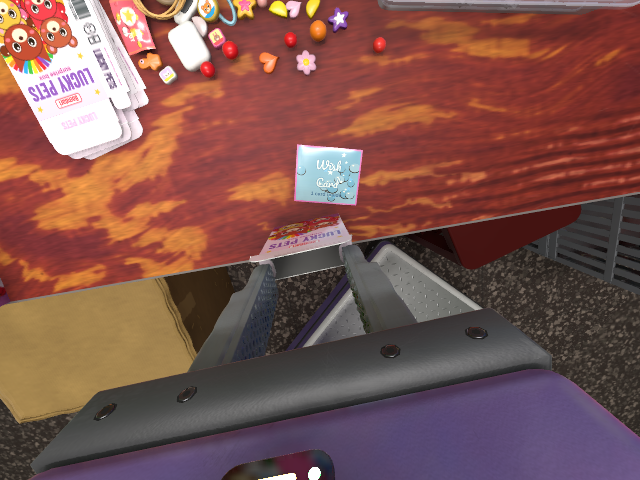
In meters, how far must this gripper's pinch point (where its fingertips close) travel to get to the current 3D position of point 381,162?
0.135

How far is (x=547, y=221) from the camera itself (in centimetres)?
59.3

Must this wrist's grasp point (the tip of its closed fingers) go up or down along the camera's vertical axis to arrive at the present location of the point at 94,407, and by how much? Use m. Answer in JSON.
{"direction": "down", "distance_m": 0.021}

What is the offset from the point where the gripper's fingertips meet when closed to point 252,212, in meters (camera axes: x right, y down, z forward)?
(-0.059, -0.048, 0.081)

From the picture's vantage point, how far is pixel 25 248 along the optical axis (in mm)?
268

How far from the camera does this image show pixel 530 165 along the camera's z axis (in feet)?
0.856

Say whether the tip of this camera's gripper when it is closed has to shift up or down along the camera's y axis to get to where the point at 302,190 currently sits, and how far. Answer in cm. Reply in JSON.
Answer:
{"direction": "up", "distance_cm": 6.9}

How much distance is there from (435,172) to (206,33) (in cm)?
23.2

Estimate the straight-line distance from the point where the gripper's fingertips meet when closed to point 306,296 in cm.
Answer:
95.4

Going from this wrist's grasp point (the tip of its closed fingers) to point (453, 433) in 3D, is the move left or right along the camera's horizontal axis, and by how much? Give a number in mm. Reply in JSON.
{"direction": "right", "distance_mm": 29}

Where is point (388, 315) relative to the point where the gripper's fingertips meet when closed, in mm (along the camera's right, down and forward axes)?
(31, 5, -89)

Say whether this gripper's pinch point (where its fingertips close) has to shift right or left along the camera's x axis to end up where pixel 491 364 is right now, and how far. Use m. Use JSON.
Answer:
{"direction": "right", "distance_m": 0.042}

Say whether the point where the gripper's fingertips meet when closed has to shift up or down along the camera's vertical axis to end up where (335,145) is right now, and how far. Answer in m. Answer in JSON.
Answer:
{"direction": "up", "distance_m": 0.109}

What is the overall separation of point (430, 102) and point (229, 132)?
0.183m

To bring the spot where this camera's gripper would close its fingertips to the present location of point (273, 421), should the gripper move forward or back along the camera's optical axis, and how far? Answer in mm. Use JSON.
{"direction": "back", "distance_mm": 129}

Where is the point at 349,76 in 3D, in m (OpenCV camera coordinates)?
(0.026, -0.142, 0.234)

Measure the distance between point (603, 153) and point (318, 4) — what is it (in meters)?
0.297

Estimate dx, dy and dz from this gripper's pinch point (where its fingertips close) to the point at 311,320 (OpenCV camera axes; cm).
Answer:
(-2.6, 29.6, 87.9)

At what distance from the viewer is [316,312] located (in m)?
1.067

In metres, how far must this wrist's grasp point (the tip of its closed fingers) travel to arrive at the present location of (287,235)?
0.053
